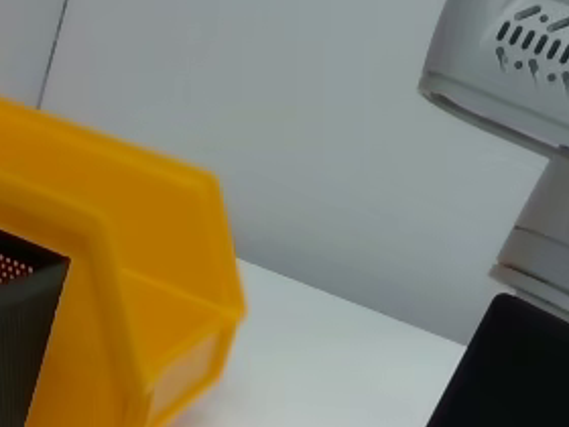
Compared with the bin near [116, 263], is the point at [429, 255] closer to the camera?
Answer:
Nope.
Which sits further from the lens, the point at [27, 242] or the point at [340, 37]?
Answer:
point at [340, 37]
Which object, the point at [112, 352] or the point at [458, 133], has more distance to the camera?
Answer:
point at [458, 133]
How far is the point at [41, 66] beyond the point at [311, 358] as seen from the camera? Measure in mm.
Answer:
209
